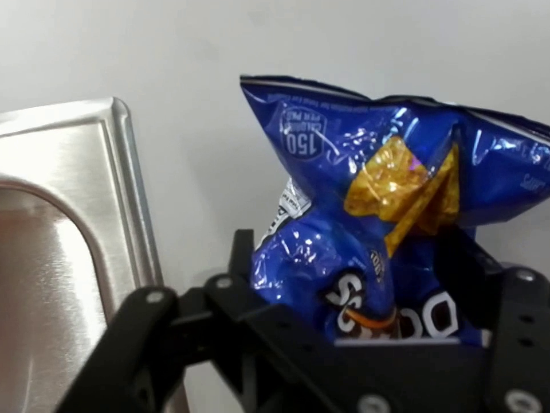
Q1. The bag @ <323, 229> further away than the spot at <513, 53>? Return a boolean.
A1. false

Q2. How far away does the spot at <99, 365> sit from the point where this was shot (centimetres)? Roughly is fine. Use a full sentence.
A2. The estimated depth of the spot at <99, 365> from the camera is 9 centimetres.

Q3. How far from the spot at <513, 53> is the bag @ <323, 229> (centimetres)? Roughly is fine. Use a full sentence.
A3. The distance of the bag @ <323, 229> from the spot at <513, 53> is about 13 centimetres.

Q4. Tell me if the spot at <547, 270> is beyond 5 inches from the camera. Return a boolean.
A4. true

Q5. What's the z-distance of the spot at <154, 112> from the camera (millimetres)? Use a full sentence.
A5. Seen from the camera, the spot at <154, 112> lies at a depth of 208 millimetres.

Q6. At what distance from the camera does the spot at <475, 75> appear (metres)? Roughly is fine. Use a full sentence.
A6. The camera sees the spot at <475, 75> at a depth of 0.20 metres.

